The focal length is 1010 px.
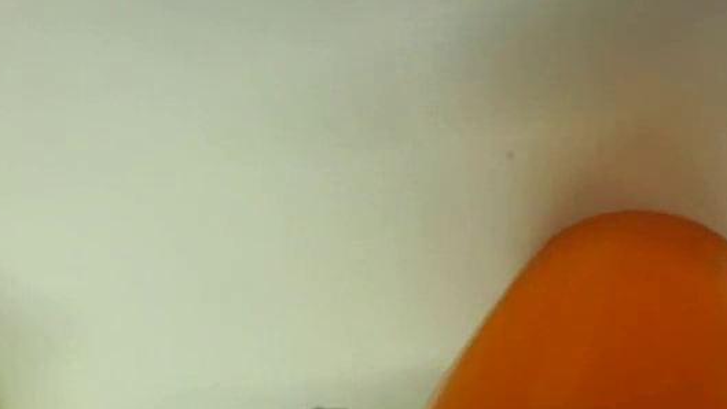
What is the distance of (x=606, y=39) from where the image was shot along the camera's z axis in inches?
7.20

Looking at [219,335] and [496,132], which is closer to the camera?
[496,132]

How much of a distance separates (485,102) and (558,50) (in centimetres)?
1.8

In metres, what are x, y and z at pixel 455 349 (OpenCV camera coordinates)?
(0.021, 0.034, 0.231)

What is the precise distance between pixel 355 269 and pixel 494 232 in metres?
0.035

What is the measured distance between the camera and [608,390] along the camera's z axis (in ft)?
0.457

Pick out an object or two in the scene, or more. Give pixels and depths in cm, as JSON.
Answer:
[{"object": "orange cup", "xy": [638, 347], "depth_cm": 14.8}]

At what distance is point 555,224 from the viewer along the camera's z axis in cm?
20.5

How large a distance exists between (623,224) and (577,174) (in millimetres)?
14

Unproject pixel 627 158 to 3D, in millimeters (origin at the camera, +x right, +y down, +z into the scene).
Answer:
(51, -9, 193)

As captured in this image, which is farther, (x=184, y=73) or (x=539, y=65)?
(x=184, y=73)

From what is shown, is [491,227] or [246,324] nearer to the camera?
[491,227]

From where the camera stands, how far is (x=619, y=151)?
0.193m

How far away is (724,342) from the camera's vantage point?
0.504 ft

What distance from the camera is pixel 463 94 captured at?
0.646 feet

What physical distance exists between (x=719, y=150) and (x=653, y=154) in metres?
0.012

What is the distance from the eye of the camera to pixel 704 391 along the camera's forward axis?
0.140 metres

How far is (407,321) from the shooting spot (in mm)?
231
